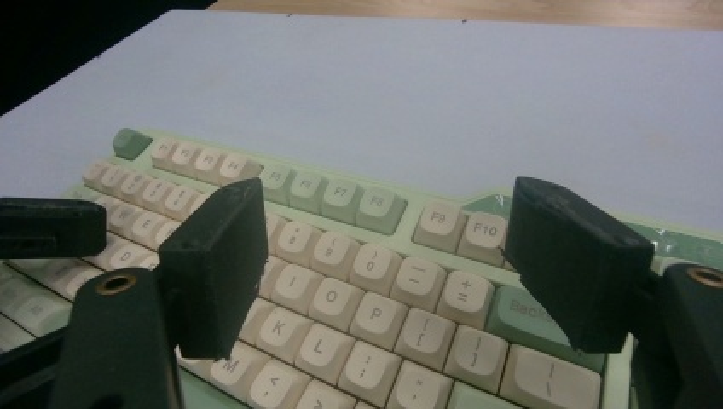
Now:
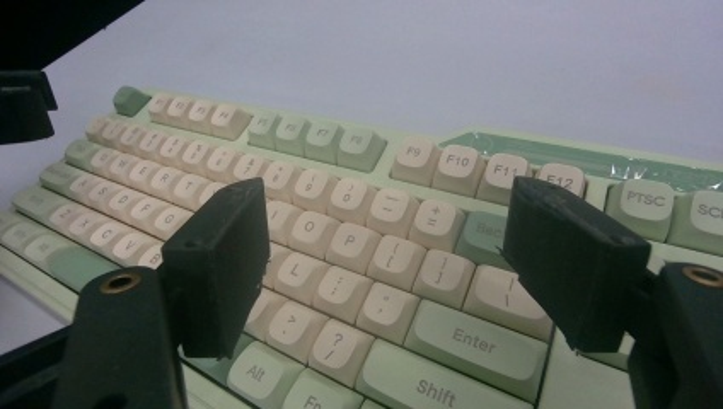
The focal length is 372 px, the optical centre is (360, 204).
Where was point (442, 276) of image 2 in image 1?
[477, 359]
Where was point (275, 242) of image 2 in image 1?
[294, 311]
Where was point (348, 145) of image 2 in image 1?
[369, 207]
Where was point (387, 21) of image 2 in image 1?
[392, 62]
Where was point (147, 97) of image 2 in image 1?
[148, 140]
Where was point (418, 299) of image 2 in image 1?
[451, 381]
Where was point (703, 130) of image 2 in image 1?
[715, 191]
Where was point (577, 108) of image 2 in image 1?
[588, 163]
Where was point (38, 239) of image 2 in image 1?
[31, 300]
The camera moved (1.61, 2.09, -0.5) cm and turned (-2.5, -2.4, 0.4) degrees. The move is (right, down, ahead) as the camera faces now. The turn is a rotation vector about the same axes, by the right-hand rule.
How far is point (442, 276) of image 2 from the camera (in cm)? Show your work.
In image 1: (477, 359)
Lens distortion: small
Without the rotation = (477, 359) rotated by (2.5, 2.4, -0.4) degrees = (493, 341)
Disparity in y = 341 - 276 = 65 px
Pixels from centre = 341 - 204 = 137 px
Depth = (focal length · move down - pixels from centre · move ahead) / disparity = (372 · 2.09 - 137 · (-0.5)) / 65 = (777.48 - (-68.5)) / 65 = 845.98 / 65 = 13.0 cm
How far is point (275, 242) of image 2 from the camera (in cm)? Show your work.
In image 1: (294, 311)
Lens distortion: small
Without the rotation = (294, 311) rotated by (2.5, 2.4, -0.4) degrees = (311, 293)
Disparity in y = 293 - 242 = 51 px
Pixels from centre = 293 - 204 = 89 px
Depth = (focal length · move down - pixels from centre · move ahead) / disparity = (372 · 2.09 - 89 · (-0.5)) / 51 = (777.48 - (-44.5)) / 51 = 821.98 / 51 = 16.1 cm
